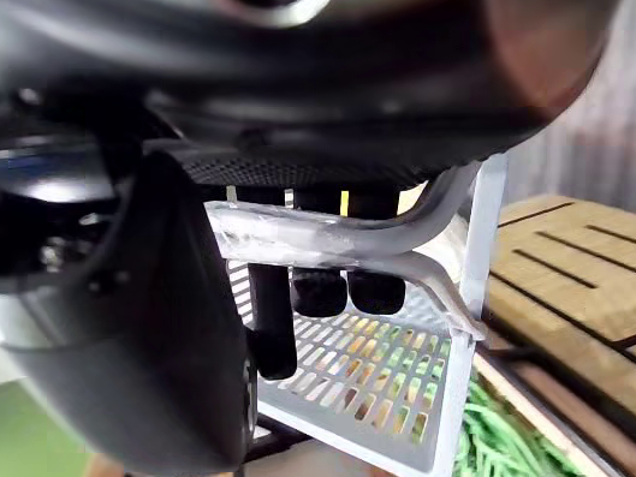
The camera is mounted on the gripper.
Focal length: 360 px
1. what's the real distance the spot at (421, 282) to the spot at (260, 315)
5 centimeters.
2. Please report the distance between the lens and the spot at (421, 282).
11 centimeters.
3. What distance separates the spot at (278, 93) from the camera?
5 centimeters.
4. Is the spot at (260, 315) nearer to the camera than the spot at (305, 95), or the other way round?
The spot at (305, 95).
5. What's the camera depth reading for the spot at (322, 183)?
7 centimeters.
6. Would you say the spot at (459, 201) sits under 4 centimeters away from the camera?
No.
7. Quick check: how far is the spot at (305, 95) from the spot at (237, 333)?
5 centimeters.
8. depth of the spot at (237, 333)
7 centimeters.
